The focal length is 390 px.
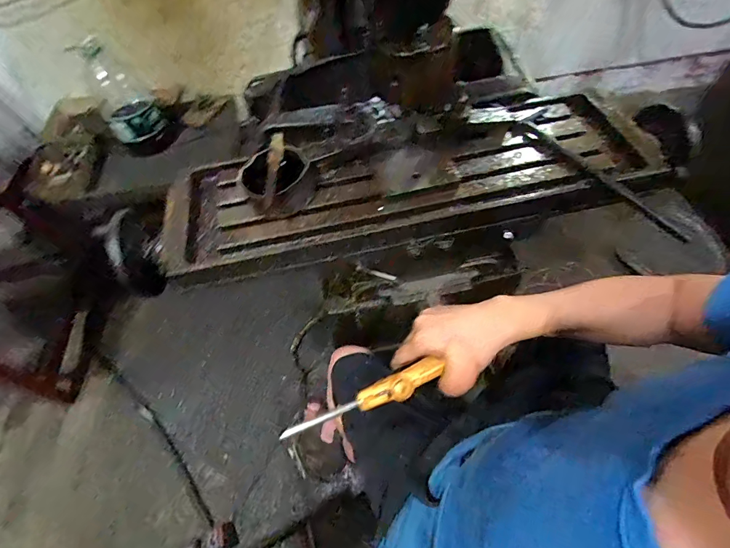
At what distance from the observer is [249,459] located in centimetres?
126.6

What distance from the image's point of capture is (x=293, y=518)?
1168 millimetres

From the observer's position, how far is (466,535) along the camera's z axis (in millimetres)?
358

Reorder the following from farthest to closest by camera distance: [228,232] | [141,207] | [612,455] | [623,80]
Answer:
1. [623,80]
2. [141,207]
3. [228,232]
4. [612,455]

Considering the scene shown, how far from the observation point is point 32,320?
62.70 inches

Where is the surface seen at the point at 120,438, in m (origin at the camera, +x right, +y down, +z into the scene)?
(-0.839, 0.566, 1.324)

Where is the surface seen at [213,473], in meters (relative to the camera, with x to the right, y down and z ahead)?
(-0.483, 0.637, 1.232)

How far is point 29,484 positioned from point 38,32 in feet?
5.306

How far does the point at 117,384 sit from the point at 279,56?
142.7cm

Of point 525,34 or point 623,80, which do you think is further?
point 623,80

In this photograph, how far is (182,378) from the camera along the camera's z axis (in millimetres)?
1379

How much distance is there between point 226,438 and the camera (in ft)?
4.221

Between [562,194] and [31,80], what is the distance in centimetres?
198.7

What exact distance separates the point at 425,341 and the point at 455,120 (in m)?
0.442

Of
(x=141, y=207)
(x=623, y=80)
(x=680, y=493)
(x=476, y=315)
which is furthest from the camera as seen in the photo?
(x=623, y=80)

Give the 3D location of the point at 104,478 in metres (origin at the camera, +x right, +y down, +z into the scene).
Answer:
(-0.857, 0.671, 1.267)

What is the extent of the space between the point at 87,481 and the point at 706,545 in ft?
5.354

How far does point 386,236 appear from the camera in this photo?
24.24 inches

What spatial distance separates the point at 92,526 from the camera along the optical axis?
46.72 inches

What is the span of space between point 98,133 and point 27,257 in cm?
55.5

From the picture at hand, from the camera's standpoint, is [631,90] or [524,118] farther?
[631,90]

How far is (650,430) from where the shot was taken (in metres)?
0.231

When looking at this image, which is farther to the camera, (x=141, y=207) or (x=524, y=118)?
(x=141, y=207)
